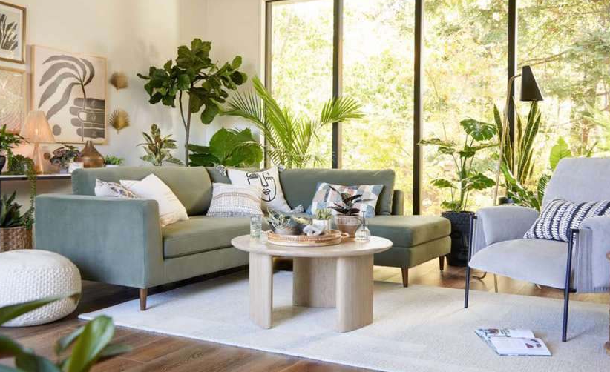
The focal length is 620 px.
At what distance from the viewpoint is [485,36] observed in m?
5.97

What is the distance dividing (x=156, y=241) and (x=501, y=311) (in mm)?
1992

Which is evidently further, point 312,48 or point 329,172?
point 312,48

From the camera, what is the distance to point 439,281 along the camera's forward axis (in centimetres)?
452

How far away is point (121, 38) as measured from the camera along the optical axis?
6125 mm

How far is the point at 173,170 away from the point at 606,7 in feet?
13.2

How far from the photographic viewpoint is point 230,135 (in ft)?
21.7

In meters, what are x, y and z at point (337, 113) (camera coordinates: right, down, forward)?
(0.33, -0.73, 6.27)

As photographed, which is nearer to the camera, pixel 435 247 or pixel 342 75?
pixel 435 247

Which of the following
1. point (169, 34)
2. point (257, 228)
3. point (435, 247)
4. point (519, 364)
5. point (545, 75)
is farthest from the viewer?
point (169, 34)

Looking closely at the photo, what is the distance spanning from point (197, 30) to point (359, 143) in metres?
2.37

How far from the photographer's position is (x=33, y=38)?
5208 mm

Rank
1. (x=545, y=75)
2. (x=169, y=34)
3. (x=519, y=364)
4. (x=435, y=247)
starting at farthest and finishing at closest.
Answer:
(x=169, y=34)
(x=545, y=75)
(x=435, y=247)
(x=519, y=364)

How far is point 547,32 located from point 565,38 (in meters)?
0.19

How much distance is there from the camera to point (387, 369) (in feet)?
8.29

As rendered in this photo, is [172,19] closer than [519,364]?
No

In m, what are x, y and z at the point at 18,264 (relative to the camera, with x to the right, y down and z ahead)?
(-1.43, 0.39, 3.06)

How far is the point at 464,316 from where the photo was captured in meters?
3.40

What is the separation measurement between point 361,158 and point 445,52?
4.55ft

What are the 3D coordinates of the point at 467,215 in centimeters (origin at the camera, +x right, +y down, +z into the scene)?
(134, 24, 512)

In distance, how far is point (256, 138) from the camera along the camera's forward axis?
22.9 feet

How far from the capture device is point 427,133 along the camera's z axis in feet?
20.6

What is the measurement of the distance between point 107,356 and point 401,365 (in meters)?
2.04
